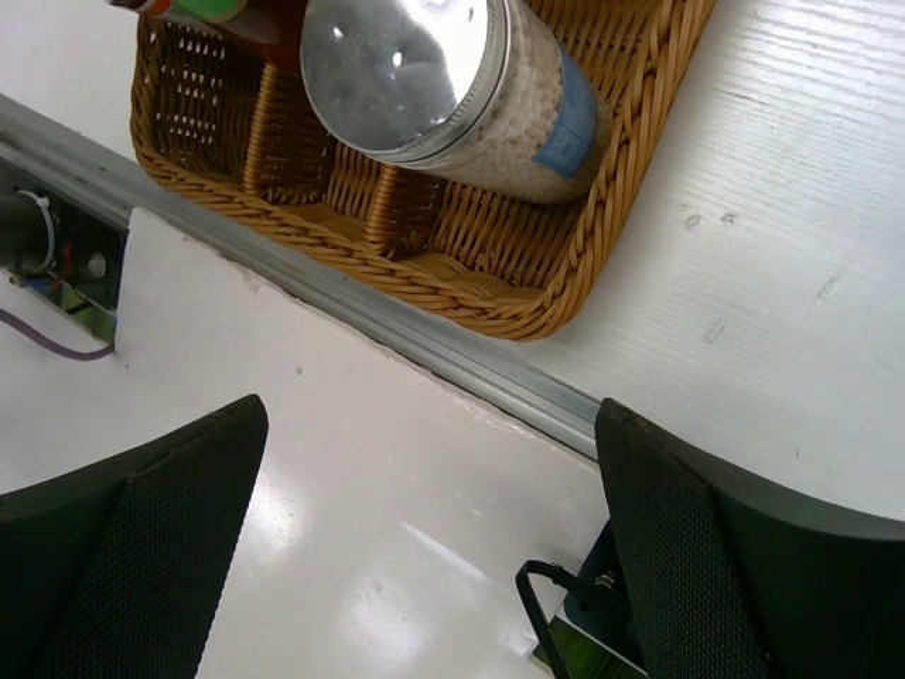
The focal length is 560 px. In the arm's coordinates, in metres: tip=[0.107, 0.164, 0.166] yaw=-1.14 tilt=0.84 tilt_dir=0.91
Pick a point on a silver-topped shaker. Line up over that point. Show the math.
Silver-topped shaker: pixel (453, 85)
Spot straight below the gripper: (582, 336)
Offset right in the image ~ 0.008 m (as if seen from straight overhead; perspective puts the point's pixel left of the landing spot)
Offset up in the image ~ 0.081 m
Image right, in the arm's axes = (cos(yaw), sin(yaw)) = (cos(-1.14), sin(-1.14)) = (0.418, -0.909)
Image up, in the arm's axes = (-sin(yaw), cos(yaw)) = (0.909, 0.418)
Move = offset right * image right + offset up * image up = 0.008 * (0.418, -0.909) + 0.081 * (0.909, 0.418) = (0.077, 0.027) m
Goal = tip + move = (0.107, 0.164) + (0.077, 0.027) = (0.184, 0.191) m
Distance to move = sqrt(0.077**2 + 0.027**2) = 0.082 m
Lined up before the move (within 0.02 m)? 0.082 >= 0.02, so no
